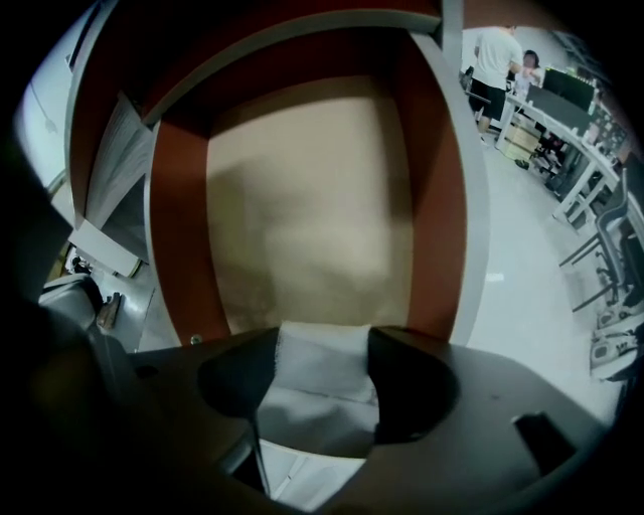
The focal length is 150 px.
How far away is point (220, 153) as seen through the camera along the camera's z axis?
0.12m

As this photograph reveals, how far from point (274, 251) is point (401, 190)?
11.3cm

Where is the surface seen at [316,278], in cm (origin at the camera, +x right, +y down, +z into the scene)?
(-0.4, 2.1, 12.2)

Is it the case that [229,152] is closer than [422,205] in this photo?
No

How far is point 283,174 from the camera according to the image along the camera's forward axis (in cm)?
11.4

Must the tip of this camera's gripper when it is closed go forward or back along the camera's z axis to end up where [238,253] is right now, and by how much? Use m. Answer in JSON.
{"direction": "forward", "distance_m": 0.024}

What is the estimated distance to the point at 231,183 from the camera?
123 millimetres

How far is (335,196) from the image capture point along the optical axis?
11.1 cm

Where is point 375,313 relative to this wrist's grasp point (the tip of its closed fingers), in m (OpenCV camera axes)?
(0.052, -0.002, 0.011)

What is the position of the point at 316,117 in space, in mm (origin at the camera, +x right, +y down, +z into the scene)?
(-4, -113, 102)

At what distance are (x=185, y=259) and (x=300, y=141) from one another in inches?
5.51

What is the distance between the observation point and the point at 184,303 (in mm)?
100

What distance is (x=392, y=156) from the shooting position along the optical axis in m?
0.10

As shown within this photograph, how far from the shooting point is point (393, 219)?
4.16 inches

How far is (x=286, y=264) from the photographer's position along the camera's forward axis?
12.5 centimetres

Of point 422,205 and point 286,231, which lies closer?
point 422,205

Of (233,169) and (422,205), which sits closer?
(422,205)

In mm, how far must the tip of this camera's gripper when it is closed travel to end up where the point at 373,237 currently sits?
79

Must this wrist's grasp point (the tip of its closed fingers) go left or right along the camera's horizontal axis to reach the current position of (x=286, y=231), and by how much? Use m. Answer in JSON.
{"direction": "left", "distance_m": 0.021}

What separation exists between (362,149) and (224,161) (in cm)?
12.8

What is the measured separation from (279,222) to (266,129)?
89 mm

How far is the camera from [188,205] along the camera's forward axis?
0.358 ft

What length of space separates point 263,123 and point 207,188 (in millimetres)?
85

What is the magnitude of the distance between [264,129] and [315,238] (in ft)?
0.37

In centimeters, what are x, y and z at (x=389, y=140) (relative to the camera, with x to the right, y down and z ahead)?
(5.3, -8.7, 9.6)
